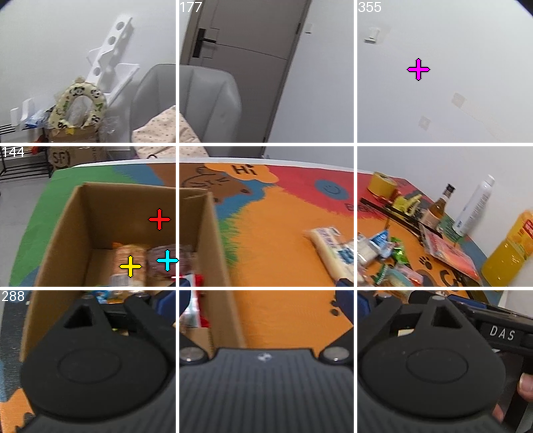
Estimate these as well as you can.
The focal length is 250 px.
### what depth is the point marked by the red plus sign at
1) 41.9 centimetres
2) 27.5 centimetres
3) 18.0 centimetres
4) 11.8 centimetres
2

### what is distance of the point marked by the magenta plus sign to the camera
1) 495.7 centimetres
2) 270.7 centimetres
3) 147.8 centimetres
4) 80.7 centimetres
4

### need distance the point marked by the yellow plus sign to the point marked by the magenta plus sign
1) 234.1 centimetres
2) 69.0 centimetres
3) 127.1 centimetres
3

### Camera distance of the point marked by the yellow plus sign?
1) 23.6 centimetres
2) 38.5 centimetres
1

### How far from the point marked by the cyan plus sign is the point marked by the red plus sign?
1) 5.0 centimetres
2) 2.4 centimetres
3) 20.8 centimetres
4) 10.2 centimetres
1

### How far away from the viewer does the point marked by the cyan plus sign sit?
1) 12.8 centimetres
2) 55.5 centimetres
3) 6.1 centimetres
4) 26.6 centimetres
4

